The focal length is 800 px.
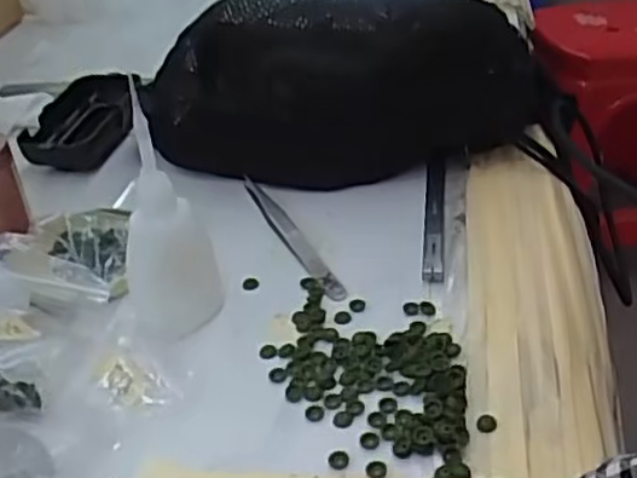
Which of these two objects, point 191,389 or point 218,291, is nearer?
point 191,389

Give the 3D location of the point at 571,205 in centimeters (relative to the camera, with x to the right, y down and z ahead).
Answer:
(15.2, -2.0, 46.8)

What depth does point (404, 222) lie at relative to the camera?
1.479ft

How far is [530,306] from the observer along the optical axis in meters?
0.380

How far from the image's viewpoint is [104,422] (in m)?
0.347

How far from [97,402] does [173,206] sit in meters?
0.093

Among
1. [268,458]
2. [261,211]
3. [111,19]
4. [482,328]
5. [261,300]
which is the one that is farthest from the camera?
[111,19]

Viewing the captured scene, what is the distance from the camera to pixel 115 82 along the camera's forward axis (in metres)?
0.605

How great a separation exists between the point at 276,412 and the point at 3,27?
2.075ft

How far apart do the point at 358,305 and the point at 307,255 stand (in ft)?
0.159

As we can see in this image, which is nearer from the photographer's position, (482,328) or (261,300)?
(482,328)

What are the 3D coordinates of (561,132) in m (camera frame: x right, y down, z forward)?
(0.164, -0.072, 0.524)

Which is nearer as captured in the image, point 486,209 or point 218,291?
point 218,291

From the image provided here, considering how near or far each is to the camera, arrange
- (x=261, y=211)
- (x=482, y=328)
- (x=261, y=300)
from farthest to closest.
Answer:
(x=261, y=211)
(x=261, y=300)
(x=482, y=328)

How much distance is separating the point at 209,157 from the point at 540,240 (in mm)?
234

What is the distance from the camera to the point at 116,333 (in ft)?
1.317

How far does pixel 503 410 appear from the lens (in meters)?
0.333

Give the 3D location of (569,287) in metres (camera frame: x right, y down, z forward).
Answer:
(0.128, 0.025, 0.398)

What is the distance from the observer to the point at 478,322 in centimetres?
37.7

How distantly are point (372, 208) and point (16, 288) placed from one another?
19.7 cm

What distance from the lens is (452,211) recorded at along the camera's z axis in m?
0.469

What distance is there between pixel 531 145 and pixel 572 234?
65mm

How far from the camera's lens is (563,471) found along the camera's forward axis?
0.309 m
